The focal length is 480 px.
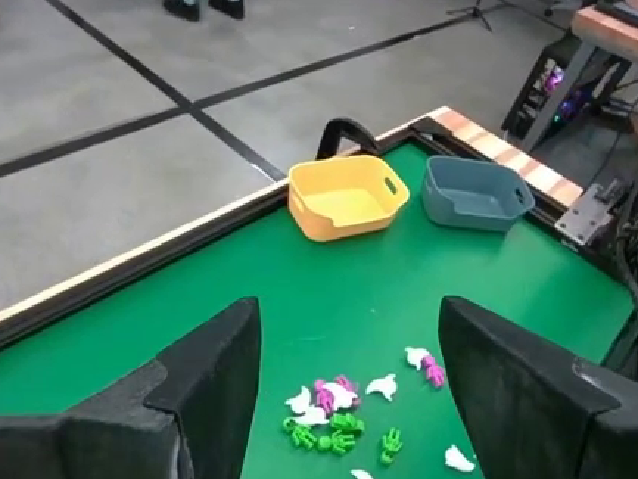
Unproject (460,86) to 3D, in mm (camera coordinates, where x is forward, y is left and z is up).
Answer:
(3316, -976, 1061)

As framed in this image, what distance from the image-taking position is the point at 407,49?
3580 millimetres

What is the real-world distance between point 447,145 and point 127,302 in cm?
63.1

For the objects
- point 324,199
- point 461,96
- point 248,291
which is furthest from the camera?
point 461,96

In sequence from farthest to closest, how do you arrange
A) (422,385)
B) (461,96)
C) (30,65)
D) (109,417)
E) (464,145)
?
1. (461,96)
2. (30,65)
3. (464,145)
4. (422,385)
5. (109,417)

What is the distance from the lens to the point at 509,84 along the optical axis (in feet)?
11.45

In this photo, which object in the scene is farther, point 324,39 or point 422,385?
point 324,39

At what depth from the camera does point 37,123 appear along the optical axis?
7.009 ft

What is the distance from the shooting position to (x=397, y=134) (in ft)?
2.82

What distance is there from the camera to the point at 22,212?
5.743ft

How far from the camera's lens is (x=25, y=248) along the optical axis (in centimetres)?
164.0

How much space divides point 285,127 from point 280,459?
223.9 cm

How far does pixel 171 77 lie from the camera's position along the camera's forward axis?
2.65 metres

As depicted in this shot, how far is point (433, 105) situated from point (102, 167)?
203.1 cm

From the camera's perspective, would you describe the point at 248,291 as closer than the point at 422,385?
No

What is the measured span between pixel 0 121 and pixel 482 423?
8.353ft

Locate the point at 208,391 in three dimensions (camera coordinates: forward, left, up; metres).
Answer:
(0.067, 0.016, -0.022)

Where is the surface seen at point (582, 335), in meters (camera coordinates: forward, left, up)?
(0.625, -0.342, -0.124)

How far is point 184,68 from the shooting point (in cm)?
273.9

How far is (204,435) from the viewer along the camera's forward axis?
2.59 inches

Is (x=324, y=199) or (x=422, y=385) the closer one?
(x=422, y=385)

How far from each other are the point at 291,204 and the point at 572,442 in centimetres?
60.1

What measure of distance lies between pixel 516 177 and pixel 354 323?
38.3cm
